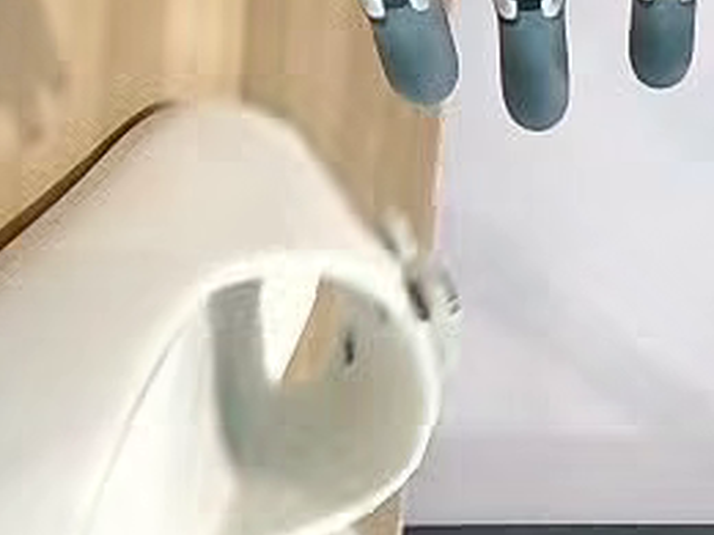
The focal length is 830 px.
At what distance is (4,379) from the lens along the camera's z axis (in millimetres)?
137

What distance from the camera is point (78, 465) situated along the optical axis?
5.22 inches

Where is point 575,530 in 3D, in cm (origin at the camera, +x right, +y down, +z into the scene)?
(11.2, 13.6, 42.1)

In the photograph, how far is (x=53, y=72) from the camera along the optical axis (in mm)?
184

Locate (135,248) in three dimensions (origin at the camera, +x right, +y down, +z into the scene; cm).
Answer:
(-3.7, -0.4, 16.3)

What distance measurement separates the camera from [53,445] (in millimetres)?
133

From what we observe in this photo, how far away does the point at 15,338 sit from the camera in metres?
0.142

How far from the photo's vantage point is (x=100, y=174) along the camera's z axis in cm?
19.5

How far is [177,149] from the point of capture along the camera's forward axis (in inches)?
8.41

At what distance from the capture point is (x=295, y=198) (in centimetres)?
20.6

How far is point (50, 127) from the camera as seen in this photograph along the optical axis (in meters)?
0.183

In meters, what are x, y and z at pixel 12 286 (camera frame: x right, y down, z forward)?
(-0.051, 0.002, 0.148)
